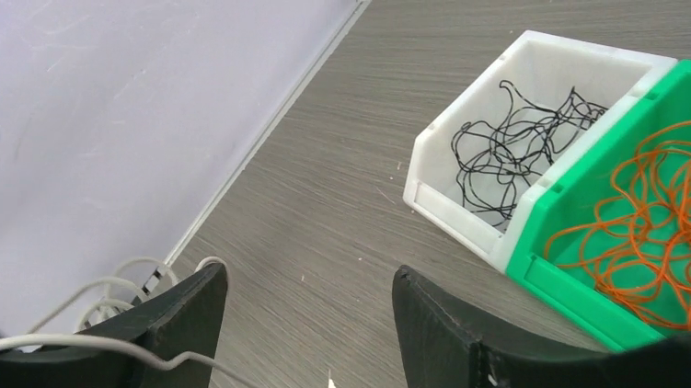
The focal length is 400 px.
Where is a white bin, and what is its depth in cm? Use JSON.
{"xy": [547, 63], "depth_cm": 34.2}
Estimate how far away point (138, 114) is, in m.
0.57
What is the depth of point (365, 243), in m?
0.42
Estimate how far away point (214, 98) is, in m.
0.64
